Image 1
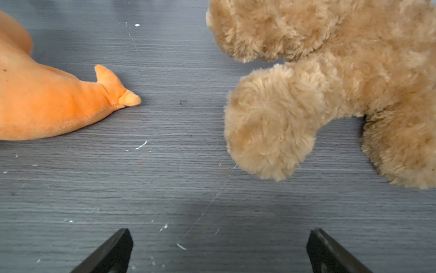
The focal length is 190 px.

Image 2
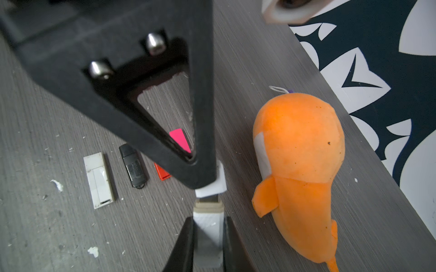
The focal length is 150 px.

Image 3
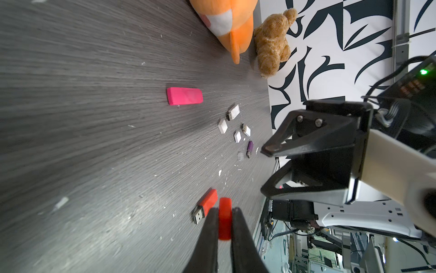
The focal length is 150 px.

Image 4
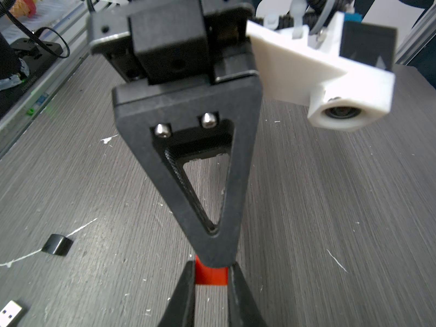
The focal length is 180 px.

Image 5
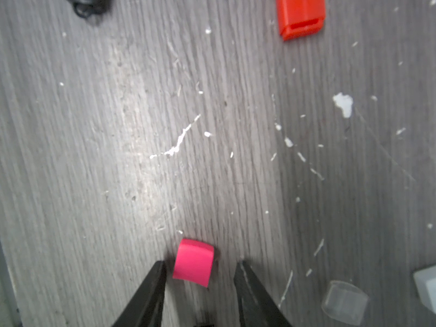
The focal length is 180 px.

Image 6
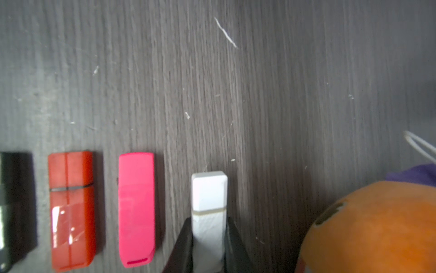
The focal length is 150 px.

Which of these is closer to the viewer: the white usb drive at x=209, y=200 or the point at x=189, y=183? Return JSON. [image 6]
{"estimate": "white usb drive at x=209, y=200"}
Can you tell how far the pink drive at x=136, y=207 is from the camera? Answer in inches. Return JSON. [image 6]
{"estimate_in": 3.3}
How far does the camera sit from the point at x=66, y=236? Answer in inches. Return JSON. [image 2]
{"estimate_in": 6.0}
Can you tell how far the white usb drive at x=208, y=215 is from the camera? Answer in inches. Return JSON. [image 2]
{"estimate_in": 3.4}
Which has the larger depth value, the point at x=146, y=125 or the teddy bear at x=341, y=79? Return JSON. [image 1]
{"estimate": "point at x=146, y=125"}
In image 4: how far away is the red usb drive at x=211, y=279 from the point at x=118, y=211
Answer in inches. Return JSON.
{"estimate_in": 5.6}
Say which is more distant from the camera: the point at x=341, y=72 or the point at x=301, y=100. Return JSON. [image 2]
{"estimate": "point at x=341, y=72"}
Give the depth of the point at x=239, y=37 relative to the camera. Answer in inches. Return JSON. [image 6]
{"estimate_in": 4.4}
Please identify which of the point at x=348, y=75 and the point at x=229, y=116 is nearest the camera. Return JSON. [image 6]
{"estimate": "point at x=229, y=116"}
